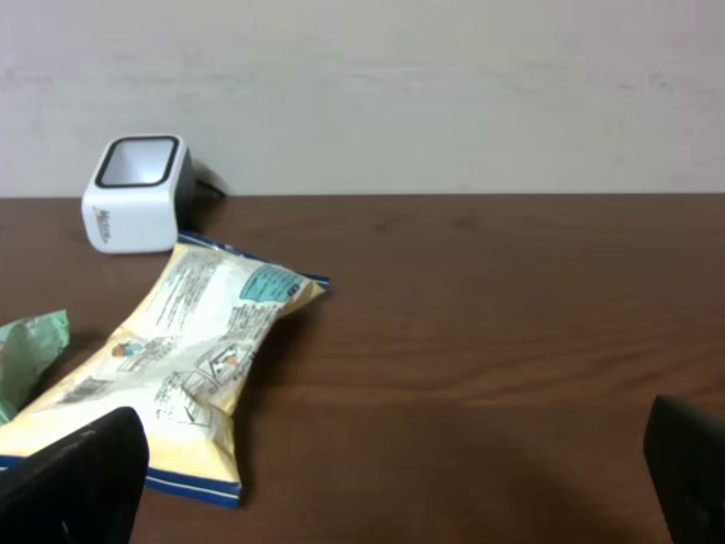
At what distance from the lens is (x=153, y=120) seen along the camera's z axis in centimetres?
57.4

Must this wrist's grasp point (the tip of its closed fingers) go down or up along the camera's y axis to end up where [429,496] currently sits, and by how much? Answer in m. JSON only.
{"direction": "down", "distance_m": 0.086}

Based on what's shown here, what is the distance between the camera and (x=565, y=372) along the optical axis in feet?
1.10

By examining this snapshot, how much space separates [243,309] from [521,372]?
0.20 m

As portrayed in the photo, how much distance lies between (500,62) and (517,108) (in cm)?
5.4

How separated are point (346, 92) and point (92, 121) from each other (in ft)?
0.97

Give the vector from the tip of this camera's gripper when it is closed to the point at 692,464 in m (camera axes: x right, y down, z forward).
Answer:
(0.050, -0.002, -0.017)

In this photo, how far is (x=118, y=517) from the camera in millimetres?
86

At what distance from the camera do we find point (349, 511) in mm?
257

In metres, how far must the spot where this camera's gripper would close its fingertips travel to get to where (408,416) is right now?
0.22

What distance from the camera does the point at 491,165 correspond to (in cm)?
58.5

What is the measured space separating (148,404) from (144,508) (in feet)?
0.18

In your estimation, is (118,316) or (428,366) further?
(118,316)

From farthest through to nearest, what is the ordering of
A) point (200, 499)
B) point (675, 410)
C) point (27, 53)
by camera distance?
1. point (27, 53)
2. point (200, 499)
3. point (675, 410)

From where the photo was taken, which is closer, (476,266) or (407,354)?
(407,354)

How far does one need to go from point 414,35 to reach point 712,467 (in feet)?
1.72

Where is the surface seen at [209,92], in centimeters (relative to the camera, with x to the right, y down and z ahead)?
(-17.1, -20.1, 55.5)

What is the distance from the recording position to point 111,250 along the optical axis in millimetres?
495

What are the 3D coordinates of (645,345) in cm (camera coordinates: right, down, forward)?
(21.2, 5.5, 35.4)

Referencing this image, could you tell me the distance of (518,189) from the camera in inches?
23.63

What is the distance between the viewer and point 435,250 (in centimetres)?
48.9

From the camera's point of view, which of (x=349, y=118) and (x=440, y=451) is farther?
(x=349, y=118)

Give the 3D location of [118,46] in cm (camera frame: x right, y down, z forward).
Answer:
(-26.0, -24.2, 53.3)

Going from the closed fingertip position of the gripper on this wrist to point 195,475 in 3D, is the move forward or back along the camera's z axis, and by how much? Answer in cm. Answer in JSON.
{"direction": "forward", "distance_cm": 16.2}

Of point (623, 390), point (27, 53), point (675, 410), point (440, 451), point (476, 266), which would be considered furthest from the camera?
point (27, 53)

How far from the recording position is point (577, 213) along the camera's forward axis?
55.0 cm

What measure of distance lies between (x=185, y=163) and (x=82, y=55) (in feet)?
0.55
